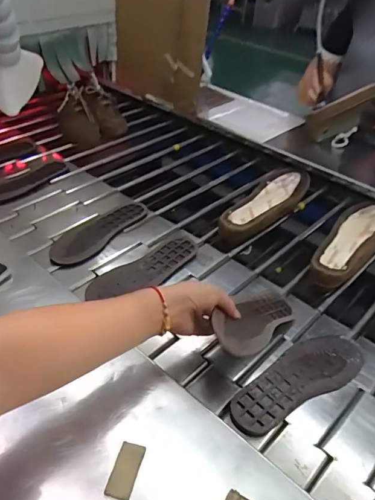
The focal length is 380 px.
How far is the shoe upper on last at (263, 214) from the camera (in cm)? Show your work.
Edges: (221, 247), (306, 172)
Actual size: about 24.2 cm
Apparent size = sqrt((306 - 221)^2 + (247 - 172)^2) = 113 px
Distance = focal length * actual size / apparent size = 380 * 24.2 / 113 = 81.4 cm
